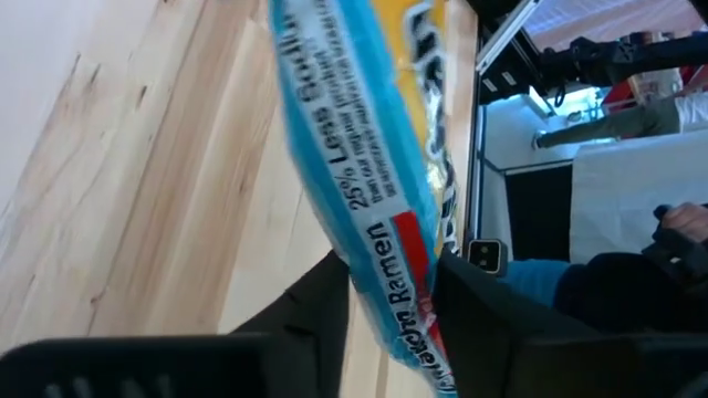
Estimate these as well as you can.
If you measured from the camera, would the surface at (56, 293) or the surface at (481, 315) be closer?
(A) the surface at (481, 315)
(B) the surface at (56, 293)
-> A
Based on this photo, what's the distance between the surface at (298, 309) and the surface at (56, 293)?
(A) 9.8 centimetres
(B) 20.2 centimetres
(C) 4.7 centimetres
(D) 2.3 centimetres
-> B
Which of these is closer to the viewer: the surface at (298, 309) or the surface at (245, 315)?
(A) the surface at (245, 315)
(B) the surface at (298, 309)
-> B
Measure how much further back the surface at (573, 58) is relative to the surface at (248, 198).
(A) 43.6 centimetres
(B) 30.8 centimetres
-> A
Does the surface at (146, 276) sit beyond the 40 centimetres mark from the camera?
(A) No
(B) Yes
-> A
